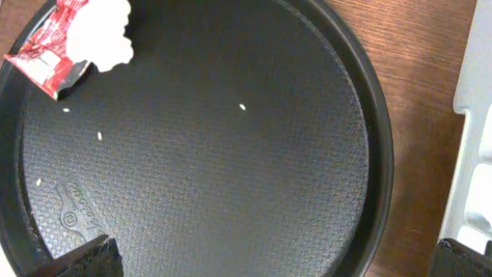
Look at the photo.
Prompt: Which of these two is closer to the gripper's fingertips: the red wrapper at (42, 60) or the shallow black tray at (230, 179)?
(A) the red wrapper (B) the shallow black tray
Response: (B)

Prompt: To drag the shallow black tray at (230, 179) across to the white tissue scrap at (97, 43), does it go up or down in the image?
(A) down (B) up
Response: (B)

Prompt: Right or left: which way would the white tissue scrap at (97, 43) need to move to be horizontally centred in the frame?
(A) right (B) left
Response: (A)

